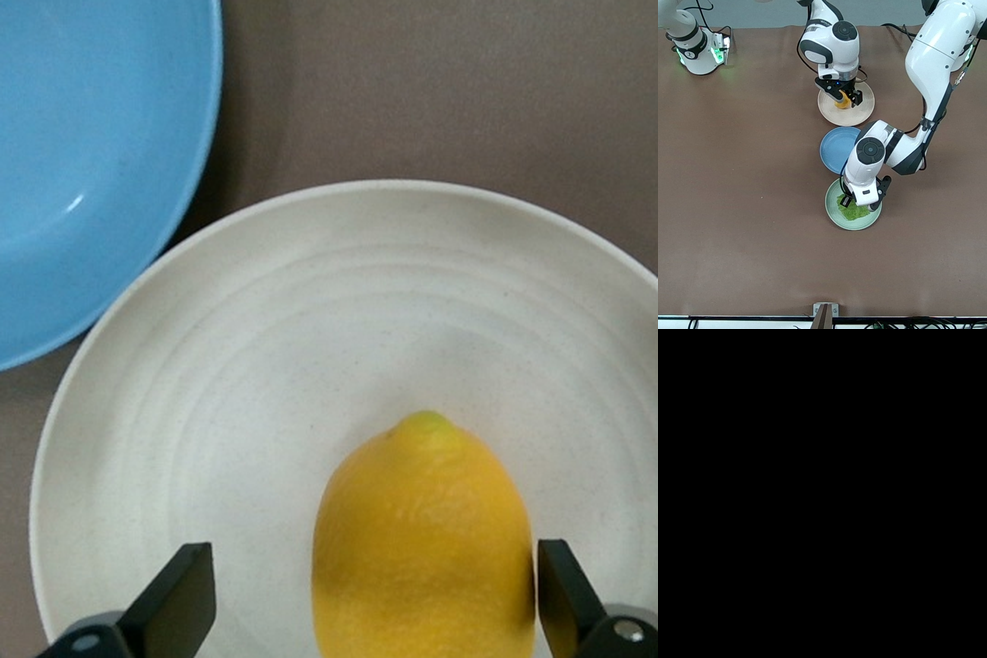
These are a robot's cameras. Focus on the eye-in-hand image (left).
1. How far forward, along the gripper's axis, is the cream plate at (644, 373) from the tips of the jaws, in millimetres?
7 mm forward.
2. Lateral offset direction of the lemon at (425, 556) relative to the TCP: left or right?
Confirmed: right.
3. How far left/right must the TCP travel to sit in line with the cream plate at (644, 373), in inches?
Something like 3.1 in to the right.
